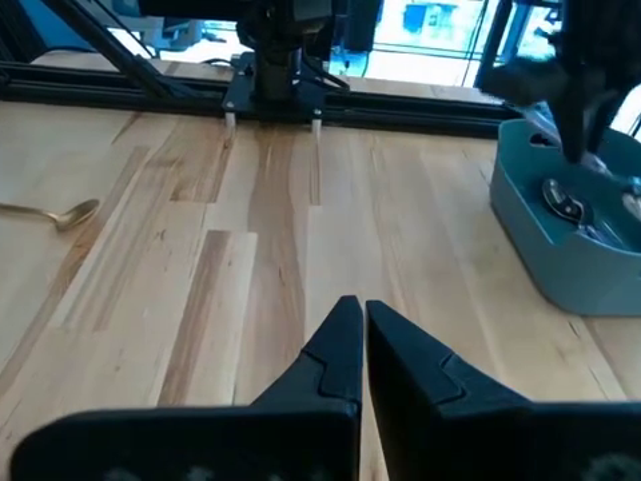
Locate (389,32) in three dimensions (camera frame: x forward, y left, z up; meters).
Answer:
(3.278, -0.527, 1.586)

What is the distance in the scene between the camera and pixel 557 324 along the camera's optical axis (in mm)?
337

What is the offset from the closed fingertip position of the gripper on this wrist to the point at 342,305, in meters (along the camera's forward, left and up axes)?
(-0.012, 0.008, 0.004)

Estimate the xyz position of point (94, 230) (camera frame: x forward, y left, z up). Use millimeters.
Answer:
(374, 194, 9)

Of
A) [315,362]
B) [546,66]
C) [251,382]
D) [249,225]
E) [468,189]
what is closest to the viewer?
[315,362]

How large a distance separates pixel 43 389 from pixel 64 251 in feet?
0.416

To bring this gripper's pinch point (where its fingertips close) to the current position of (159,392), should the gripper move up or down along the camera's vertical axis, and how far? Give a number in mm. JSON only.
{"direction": "down", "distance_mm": 75}

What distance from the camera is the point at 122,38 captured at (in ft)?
1.688

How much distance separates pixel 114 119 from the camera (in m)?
0.526

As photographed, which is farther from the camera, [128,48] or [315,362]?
[128,48]

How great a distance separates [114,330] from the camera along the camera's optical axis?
0.298m

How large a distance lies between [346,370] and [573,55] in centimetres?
33.7

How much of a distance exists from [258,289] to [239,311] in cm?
2.6

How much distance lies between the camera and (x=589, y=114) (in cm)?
32.8

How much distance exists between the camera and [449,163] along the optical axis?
0.516 metres

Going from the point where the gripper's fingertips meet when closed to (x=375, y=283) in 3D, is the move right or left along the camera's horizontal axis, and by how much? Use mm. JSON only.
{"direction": "right", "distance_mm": 32}

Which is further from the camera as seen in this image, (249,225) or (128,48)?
(128,48)

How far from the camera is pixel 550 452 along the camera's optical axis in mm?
35

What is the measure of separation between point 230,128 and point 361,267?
0.273 m

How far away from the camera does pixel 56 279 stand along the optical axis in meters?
0.328

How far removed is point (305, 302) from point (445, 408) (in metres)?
0.278

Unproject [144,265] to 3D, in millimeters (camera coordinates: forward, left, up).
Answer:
(348, 140, -20)

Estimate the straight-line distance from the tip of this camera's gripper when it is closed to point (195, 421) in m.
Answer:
0.078

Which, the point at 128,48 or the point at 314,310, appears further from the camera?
the point at 128,48

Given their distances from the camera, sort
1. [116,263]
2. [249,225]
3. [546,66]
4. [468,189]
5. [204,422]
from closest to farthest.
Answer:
[204,422] → [546,66] → [116,263] → [249,225] → [468,189]

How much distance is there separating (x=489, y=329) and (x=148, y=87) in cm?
47.8

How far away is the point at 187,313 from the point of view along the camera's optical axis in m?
0.315
